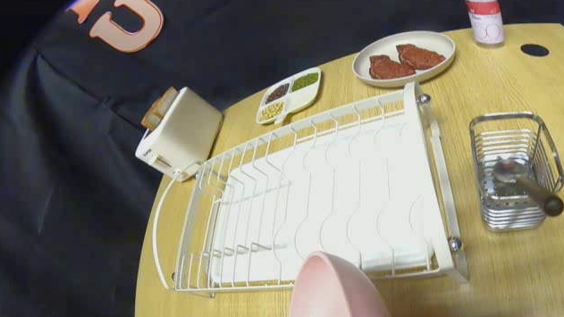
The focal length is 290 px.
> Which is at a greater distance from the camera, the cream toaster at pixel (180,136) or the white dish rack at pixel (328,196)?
The cream toaster.
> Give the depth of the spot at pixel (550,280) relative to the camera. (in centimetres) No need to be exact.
16 centimeters.
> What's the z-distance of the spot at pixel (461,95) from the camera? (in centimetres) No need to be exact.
37 centimeters.
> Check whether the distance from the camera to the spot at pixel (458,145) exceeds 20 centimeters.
Yes.
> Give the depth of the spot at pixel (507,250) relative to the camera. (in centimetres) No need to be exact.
21 centimeters.
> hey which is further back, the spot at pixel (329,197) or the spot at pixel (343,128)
The spot at pixel (343,128).
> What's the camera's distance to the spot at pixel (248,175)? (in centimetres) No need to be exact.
52 centimeters.
